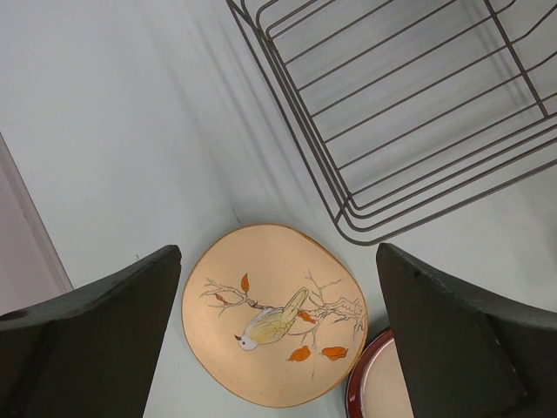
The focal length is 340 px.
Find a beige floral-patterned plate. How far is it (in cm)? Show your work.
Pixel: (275, 313)
Opposite edges: (204, 254), (341, 379)
Span in pixels = √((341 - 204)² + (379 - 254)²) = 185 px
Real span ≈ 20.2 cm
Depth = focal length × real span / span in pixels = 340 × 20.2 / 185 = 37.1 cm
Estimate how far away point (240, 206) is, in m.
0.389
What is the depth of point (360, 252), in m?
0.370
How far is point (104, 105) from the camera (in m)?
0.408
